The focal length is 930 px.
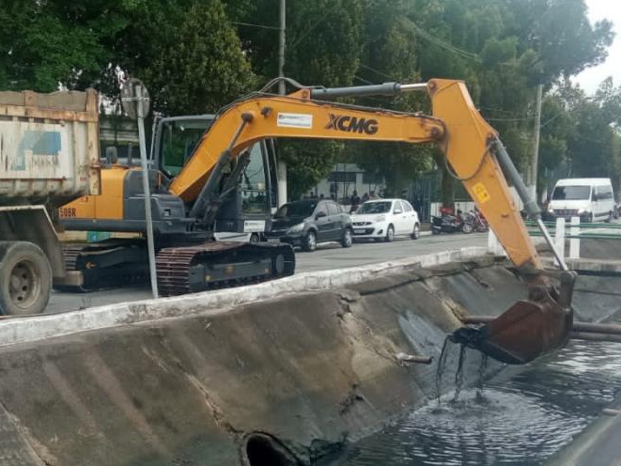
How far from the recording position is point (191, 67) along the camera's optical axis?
996 inches

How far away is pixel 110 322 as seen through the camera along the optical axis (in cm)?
898

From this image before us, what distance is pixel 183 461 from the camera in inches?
304

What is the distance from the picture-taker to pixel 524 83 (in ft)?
159

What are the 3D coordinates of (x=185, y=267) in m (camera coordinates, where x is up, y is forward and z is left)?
(-0.51, 13.75, 1.87)

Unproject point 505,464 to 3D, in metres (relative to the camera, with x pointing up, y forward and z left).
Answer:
(-2.47, 10.05, -2.07)

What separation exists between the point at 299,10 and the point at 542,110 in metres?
29.6

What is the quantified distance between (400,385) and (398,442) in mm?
1619

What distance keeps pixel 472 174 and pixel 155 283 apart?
4458 mm

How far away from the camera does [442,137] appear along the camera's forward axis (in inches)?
500

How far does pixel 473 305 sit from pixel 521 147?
32.3 m

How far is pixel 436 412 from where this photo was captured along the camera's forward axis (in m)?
12.1

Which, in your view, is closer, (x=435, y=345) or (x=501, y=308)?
(x=435, y=345)

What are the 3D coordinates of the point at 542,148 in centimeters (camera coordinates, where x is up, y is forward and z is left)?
(518, 5894, -1425)

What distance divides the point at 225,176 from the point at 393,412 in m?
5.33

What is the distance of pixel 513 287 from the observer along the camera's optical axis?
19.4 m

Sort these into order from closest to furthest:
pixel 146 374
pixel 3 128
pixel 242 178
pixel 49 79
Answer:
pixel 146 374
pixel 3 128
pixel 242 178
pixel 49 79

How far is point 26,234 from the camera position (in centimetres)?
1189

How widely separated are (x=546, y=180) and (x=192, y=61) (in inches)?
1943

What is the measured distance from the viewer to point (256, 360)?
9885 millimetres

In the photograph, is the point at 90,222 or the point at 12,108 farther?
the point at 90,222

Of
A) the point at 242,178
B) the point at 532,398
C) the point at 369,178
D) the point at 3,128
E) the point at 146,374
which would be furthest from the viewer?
the point at 369,178

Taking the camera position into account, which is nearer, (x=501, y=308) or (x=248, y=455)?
(x=248, y=455)
